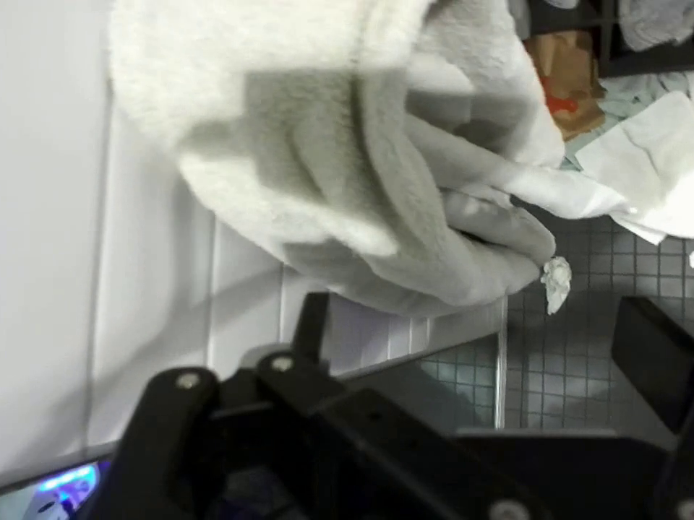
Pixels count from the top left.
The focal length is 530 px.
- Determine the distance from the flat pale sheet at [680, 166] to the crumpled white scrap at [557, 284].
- 40.9 centimeters
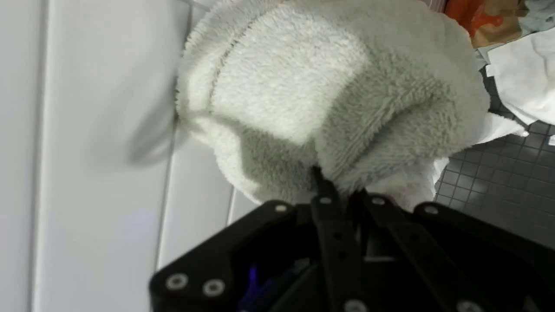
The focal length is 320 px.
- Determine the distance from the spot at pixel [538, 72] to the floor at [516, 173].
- 37.2 centimeters
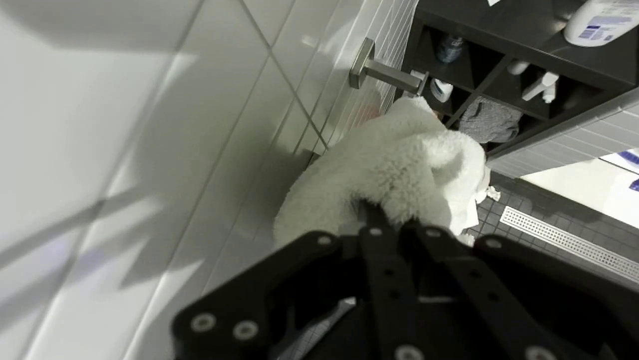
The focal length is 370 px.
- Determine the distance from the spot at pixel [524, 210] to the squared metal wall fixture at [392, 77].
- 130.7 centimeters
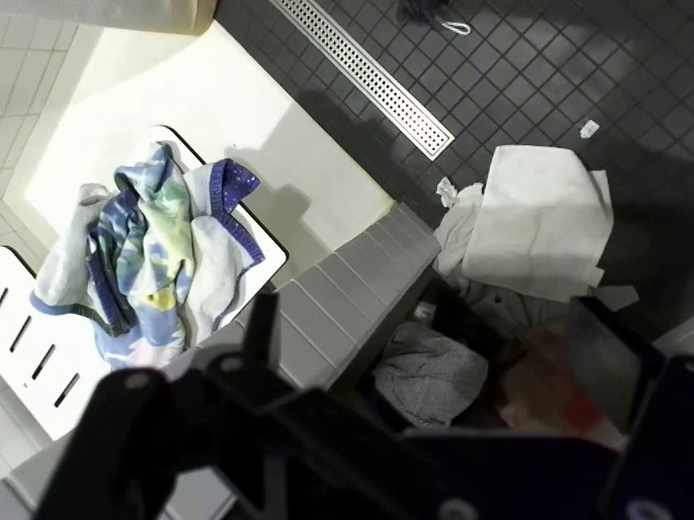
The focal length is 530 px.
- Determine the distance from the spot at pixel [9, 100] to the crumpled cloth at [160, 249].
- 79.1 centimeters
